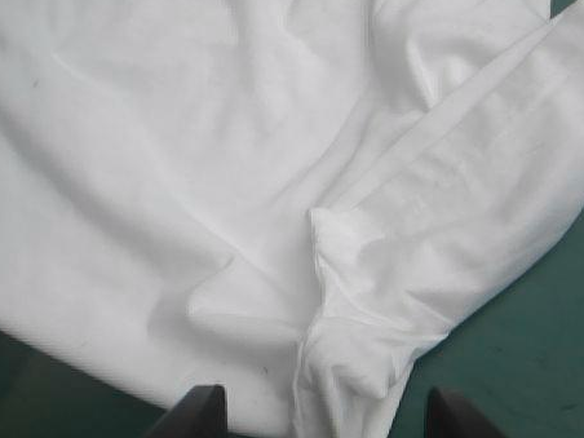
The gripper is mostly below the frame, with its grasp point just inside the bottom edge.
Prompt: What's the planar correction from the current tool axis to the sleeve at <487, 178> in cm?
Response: Move 8.2 cm right and 0.1 cm up to align with the sleeve at <487, 178>.

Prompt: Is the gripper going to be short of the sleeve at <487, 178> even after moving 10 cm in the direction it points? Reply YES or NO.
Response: YES.

